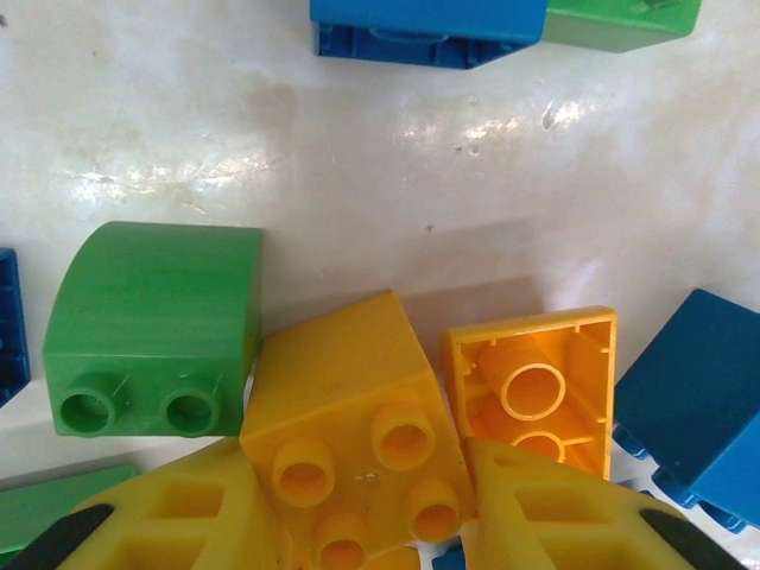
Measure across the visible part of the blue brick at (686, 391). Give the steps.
True size: about 4.8 cm
Endpoints: (686, 299), (686, 507)
Size in the image = 507 - 299 = 208 px
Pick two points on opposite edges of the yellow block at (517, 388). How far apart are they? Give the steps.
True size: about 3.3 cm
Endpoints: (447, 385), (612, 393)
Size in the image = sqrt((612 - 447)^2 + (393 - 385)^2) = 165 px
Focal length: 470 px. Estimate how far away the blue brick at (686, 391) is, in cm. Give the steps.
Depth = focal length * true size / size in the image = 470 * 4.8 / 208 = 10.8 cm
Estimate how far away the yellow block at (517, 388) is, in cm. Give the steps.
Depth = focal length * true size / size in the image = 470 * 3.3 / 165 = 9.4 cm
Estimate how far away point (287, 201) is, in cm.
9.8
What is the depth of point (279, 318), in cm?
10.6
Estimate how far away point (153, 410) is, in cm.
7.7
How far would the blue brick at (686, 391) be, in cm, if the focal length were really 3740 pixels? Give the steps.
Depth = focal length * true size / size in the image = 3740 * 4.8 / 208 = 86.3 cm
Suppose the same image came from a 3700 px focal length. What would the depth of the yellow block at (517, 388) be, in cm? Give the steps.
Depth = focal length * true size / size in the image = 3700 * 3.3 / 165 = 74.0 cm
